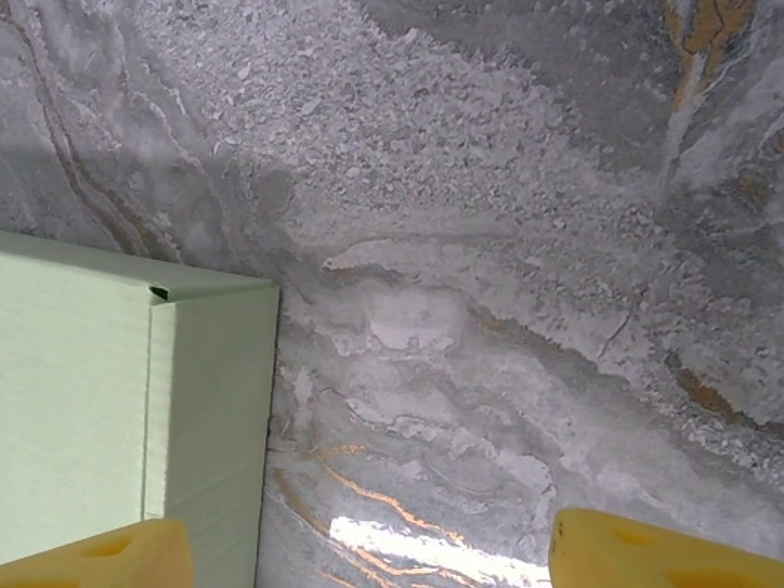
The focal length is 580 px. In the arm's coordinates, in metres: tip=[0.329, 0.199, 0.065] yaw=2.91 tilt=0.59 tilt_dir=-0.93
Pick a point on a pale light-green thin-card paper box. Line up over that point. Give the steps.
Pale light-green thin-card paper box: pixel (79, 391)
Spot straight below the gripper: (465, 455)
Gap right in the image: about -0.078 m
Gap up in the image: about 0.018 m
Image right, in the arm's axes = (cos(yaw), sin(yaw)) = (cos(2.91), sin(2.91)) = (-0.973, 0.230)
Image up, in the arm's axes = (-sin(yaw), cos(yaw)) = (-0.230, -0.973)
Move = gap right * image right + gap up * image up = -0.078 * (-0.973, 0.230) + 0.018 * (-0.230, -0.973) = (0.072, -0.035) m
Target = tip + move = (0.329, 0.199) + (0.072, -0.035) = (0.401, 0.164) m
Length of the move = sqrt(0.072^2 + (-0.035)^2) = 0.080 m
Lined up already (within 0.02 m)? 0.080 >= 0.02, so no
